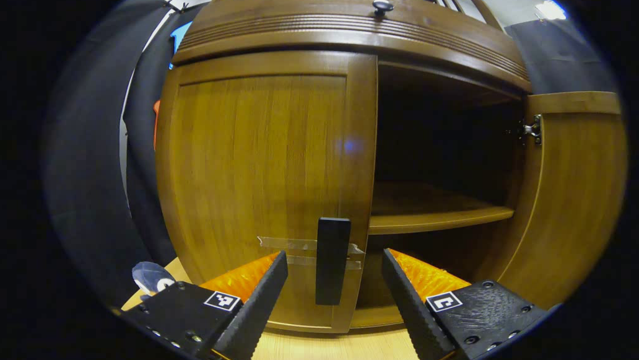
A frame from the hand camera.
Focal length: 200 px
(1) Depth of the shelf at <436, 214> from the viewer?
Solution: 8.6 in.
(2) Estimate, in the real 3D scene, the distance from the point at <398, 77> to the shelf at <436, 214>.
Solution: 8.2 in.
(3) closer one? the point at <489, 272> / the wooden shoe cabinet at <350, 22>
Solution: The wooden shoe cabinet at <350, 22>.
